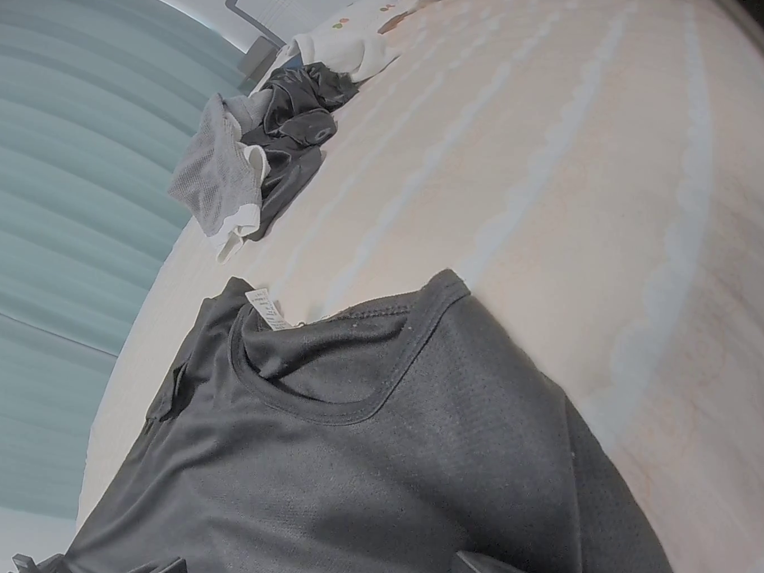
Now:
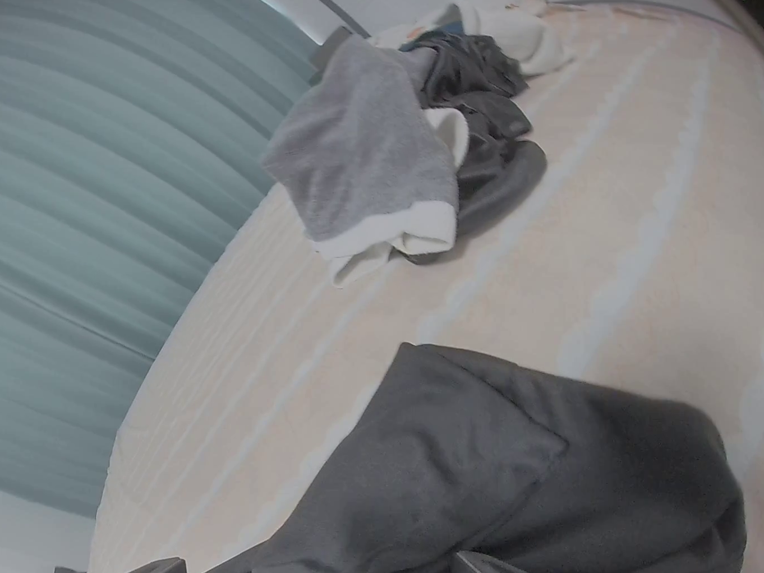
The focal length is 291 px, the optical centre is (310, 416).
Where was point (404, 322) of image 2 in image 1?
[240, 274]
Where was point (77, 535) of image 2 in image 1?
[59, 536]
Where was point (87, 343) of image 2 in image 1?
[54, 348]
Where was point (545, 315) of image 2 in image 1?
[287, 250]
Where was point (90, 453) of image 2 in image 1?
[66, 454]
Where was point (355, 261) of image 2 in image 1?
[229, 245]
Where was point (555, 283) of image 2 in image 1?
[295, 233]
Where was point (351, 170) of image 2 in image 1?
[219, 189]
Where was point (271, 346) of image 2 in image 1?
[187, 310]
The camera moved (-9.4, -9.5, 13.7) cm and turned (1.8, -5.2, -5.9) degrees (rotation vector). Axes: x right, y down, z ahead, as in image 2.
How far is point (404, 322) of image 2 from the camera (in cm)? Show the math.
In image 1: (240, 274)
Lens distortion: too large to triangulate
Depth by eye ~ 17.5 cm
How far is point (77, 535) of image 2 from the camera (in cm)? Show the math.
In image 1: (59, 536)
Lens distortion: too large to triangulate
Depth by eye ~ 186.7 cm
